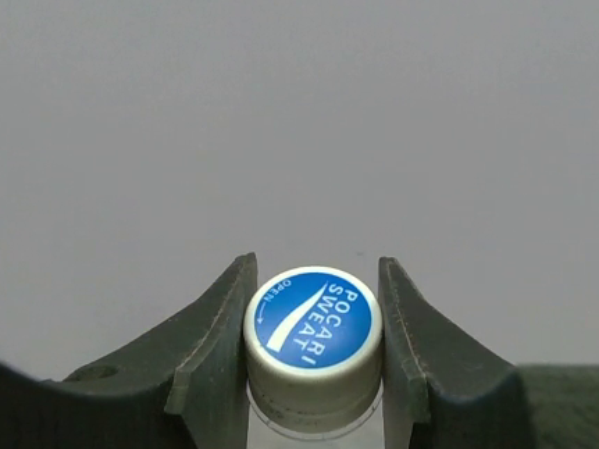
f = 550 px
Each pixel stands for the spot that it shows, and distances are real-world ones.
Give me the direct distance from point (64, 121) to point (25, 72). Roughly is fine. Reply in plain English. I'd say 5 cm.
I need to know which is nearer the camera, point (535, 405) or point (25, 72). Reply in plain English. Point (535, 405) is in front.
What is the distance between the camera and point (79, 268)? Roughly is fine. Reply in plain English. The depth is 48 cm.
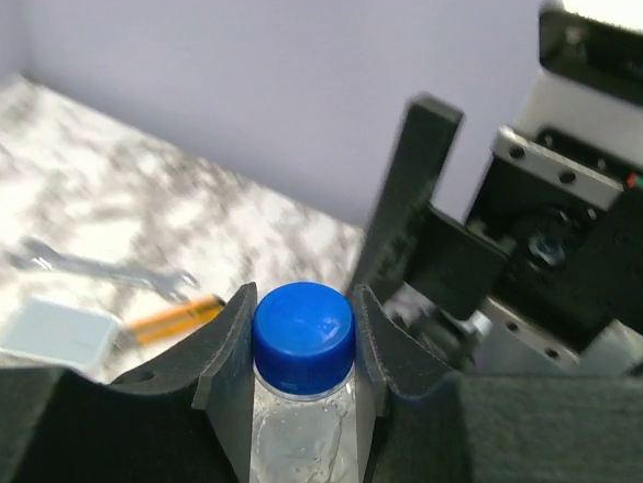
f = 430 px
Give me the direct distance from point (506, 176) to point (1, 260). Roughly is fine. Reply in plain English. I'd say 58 cm.
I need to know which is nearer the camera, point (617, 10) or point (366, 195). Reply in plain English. Point (617, 10) is in front.
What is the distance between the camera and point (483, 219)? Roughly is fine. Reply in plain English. The depth is 19 cm.
